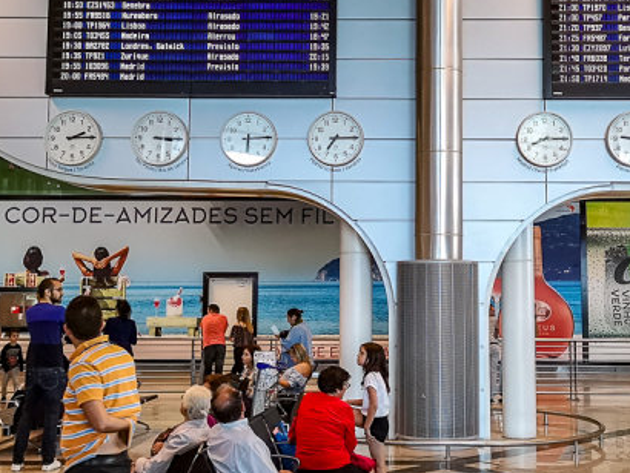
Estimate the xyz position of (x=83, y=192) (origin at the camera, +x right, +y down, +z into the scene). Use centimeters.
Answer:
(-478, -93, 1867)

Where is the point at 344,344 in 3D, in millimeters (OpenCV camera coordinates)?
(337, 1174, 9615)

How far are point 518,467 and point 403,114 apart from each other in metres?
3.82

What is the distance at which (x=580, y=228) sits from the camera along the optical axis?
1804cm

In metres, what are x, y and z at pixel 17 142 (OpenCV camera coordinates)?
(-3.15, -1.02, 9.58)

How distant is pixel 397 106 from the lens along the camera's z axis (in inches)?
369

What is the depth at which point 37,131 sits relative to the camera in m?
9.55

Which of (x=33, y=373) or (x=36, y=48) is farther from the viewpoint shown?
(x=36, y=48)

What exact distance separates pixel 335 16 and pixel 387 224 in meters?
2.30

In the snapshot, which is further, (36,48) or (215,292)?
(215,292)

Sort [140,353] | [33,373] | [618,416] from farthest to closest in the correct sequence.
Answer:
[140,353]
[618,416]
[33,373]

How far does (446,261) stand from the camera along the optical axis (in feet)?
28.9

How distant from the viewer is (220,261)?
18.6 metres

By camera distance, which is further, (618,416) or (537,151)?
(618,416)

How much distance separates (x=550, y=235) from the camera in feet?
59.7

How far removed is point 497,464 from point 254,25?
5.05m

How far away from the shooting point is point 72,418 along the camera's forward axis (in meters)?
3.75

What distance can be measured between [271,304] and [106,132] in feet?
31.1

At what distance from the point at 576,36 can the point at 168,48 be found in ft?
14.2

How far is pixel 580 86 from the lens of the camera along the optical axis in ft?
29.7

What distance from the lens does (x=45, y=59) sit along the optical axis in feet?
31.6

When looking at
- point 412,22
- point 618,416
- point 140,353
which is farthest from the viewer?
point 140,353

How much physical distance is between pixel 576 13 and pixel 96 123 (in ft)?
17.2
